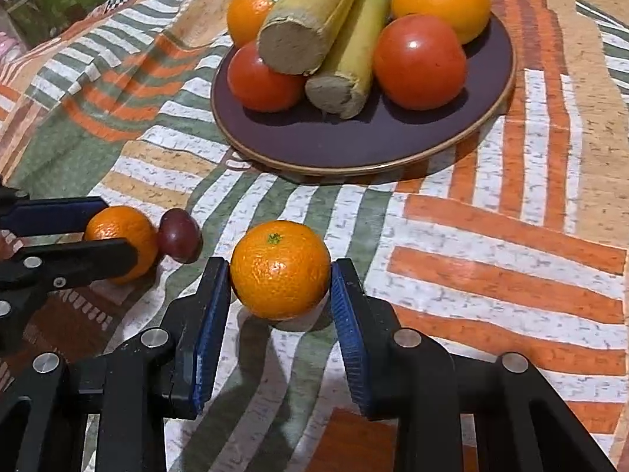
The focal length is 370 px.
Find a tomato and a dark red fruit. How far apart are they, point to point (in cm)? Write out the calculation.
Tomato: at (420, 61), depth ≈ 15.4 cm
Dark red fruit: at (180, 236), depth ≈ 16.5 cm
Difference in the image plane ≈ 13.8 cm
Depth difference = 16.5 - 15.4 = 1.1 cm
Total distance = sqrt(difference in the image plane^2 + depth difference^2) = sqrt(13.8^2 + 1.1^2) = 13.8 cm
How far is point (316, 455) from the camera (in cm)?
9.9
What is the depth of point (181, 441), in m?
0.111
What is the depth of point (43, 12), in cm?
115.6
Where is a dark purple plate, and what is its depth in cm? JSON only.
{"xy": [302, 140], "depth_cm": 19.4}
